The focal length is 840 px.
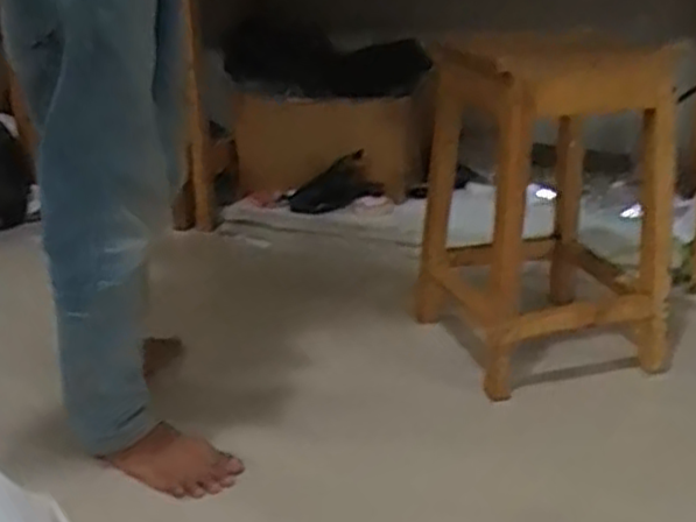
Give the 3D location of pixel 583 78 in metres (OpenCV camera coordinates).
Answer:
(0.337, -0.263, 1.226)

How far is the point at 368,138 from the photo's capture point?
6.647 ft

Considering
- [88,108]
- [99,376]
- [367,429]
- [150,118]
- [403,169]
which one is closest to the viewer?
[88,108]

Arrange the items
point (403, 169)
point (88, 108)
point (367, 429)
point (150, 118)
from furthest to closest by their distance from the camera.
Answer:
point (403, 169)
point (367, 429)
point (150, 118)
point (88, 108)

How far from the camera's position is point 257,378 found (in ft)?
4.522

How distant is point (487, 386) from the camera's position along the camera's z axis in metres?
1.308

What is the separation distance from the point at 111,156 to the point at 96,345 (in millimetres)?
254

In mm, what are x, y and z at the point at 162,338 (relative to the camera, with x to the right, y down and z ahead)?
(-319, 134, 1421)

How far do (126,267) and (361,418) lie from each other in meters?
0.492

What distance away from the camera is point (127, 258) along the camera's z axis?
96.4 cm

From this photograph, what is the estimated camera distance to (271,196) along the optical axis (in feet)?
6.643

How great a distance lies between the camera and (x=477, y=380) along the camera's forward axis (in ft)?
4.431

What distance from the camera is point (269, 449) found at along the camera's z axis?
1248 mm

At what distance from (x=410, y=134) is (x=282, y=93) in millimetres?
350

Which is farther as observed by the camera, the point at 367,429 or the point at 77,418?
the point at 367,429

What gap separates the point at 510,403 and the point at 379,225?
642 mm

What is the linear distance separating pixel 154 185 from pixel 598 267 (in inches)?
31.95

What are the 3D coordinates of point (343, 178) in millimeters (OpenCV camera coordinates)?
(-12, -193, 1966)

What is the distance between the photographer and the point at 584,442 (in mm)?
1255

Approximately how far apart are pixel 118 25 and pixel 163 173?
0.745 feet

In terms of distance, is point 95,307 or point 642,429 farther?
point 642,429

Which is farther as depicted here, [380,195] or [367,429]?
[380,195]

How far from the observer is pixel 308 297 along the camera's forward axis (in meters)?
1.654
